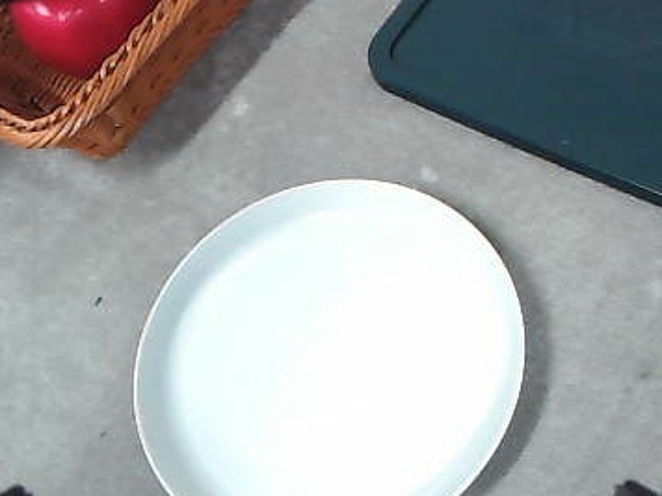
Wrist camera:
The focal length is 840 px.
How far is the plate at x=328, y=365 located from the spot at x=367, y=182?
93 mm

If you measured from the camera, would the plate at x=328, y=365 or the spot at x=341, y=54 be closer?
the plate at x=328, y=365

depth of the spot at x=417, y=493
350 mm

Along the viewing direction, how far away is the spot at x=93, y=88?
442 mm

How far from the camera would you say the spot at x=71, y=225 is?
485 mm

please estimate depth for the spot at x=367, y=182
418 mm

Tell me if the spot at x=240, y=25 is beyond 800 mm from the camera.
no

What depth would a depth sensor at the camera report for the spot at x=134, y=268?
457 mm

